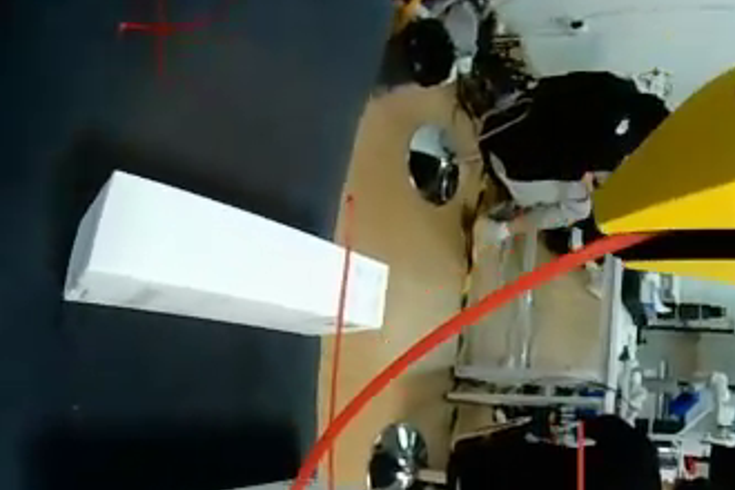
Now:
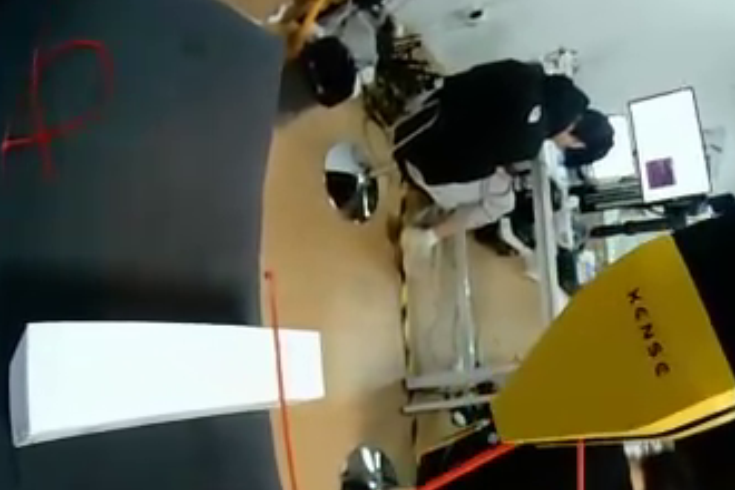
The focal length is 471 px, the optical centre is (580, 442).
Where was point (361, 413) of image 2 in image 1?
[405, 390]
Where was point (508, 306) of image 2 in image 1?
[567, 317]
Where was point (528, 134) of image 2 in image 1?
[613, 146]
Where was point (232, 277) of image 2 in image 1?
[312, 201]
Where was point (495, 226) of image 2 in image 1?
[567, 234]
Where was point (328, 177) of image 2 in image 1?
[412, 156]
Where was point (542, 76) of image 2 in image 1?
[634, 92]
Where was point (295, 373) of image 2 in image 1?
[358, 297]
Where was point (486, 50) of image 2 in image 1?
[583, 60]
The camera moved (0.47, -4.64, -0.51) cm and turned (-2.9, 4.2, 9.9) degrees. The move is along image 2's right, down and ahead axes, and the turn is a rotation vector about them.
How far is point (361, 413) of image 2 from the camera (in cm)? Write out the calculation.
In image 1: (405, 390)
Lens distortion: too large to triangulate
Depth ≈ 169.4 cm
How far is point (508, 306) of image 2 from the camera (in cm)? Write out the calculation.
In image 1: (567, 317)
Lens distortion: small
Without the rotation = (567, 317) rotated by (2.9, -4.2, -9.9) degrees = (508, 298)
Shift in y = 298 - 306 = -8 px, too small to triangulate
Depth ≈ 344.8 cm
